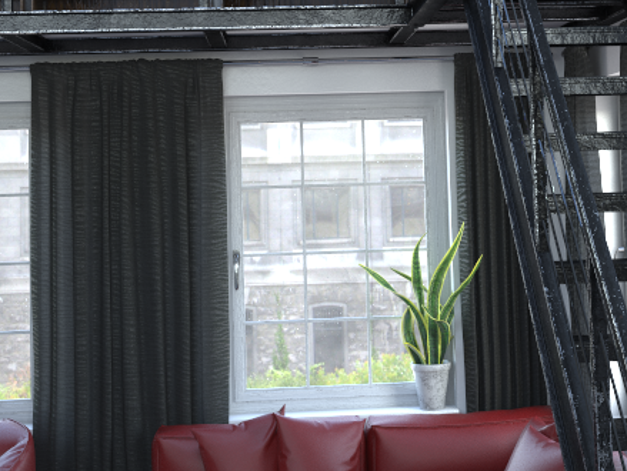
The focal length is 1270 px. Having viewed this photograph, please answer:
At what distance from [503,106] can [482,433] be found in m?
2.74

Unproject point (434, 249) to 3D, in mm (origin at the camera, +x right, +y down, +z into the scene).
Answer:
(625, 68, 6544)

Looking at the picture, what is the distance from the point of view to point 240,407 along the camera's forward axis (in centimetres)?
656

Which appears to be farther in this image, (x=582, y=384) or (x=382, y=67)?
(x=382, y=67)

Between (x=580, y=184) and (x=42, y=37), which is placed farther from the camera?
(x=42, y=37)

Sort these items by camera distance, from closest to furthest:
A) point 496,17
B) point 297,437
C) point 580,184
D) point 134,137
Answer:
point 580,184
point 496,17
point 297,437
point 134,137

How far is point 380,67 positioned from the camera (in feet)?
20.9

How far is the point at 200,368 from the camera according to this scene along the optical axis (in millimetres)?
6346

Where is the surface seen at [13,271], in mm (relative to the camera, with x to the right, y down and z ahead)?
(-1502, 173, 6518)

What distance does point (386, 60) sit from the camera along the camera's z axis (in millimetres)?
6296

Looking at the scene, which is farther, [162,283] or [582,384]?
[162,283]

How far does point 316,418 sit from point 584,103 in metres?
1.97

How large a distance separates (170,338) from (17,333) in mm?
805

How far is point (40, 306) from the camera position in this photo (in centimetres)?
630

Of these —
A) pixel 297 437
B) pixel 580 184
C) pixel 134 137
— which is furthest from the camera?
pixel 134 137

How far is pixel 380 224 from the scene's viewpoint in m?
6.56

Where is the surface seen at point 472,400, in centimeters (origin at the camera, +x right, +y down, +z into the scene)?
(79, 81, 637)

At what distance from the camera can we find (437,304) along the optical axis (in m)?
6.32

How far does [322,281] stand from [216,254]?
60 cm

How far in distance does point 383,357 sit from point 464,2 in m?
2.69

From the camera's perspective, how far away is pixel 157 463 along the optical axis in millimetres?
6066

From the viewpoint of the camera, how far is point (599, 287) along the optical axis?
2.71 m

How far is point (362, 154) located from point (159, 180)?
105cm
